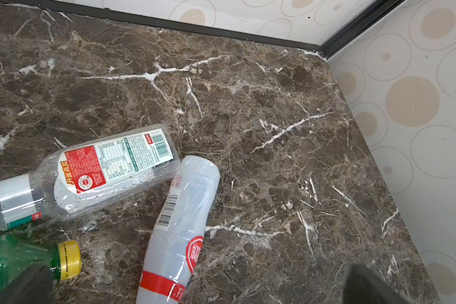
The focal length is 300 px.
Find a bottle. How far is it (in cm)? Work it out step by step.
Pixel: (175, 243)
Edge pixels: (144, 260), (191, 274)
Apparent size = √((191 − 144)² + (274 − 260)²) = 49 px
Physical size ≈ 5.0 cm
Distance from the camera = focal length × physical size ÷ apparent size = 300 × 5.0 ÷ 49 = 30.6 cm
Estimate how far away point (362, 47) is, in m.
0.743
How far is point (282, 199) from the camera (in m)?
0.470
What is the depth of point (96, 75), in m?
0.403
